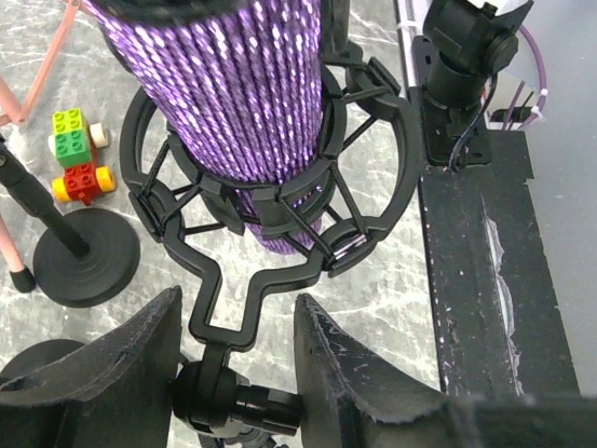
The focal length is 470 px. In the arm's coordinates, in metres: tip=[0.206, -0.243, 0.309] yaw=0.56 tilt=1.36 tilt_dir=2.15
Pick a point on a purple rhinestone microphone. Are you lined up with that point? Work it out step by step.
Purple rhinestone microphone: pixel (225, 65)
Going straight down, the gripper lands at: (277, 418)
Gap right in the image ≈ 0.005 m, ignoring height (the point only appears left of the landing spot because of the viewpoint)
Gap up in the image ≈ 0.016 m
Image right, in the arm's axes = (cos(yaw), sin(yaw)) = (cos(0.56), sin(0.56)) = (0.847, 0.531)
Image up, in the arm's axes = (-sin(yaw), cos(yaw)) = (-0.531, 0.847)
Move = gap right × image right + gap up × image up = 0.005 × (0.847, 0.531) + 0.016 × (-0.531, 0.847) = (-0.004, 0.016) m
Target = tip + move = (0.206, -0.243) + (-0.004, 0.016) = (0.202, -0.227) m
Distance to move = √((-0.004)² + 0.016²) = 0.016 m
Lined up (within 0.02 m)? 0.016 < 0.02, so yes
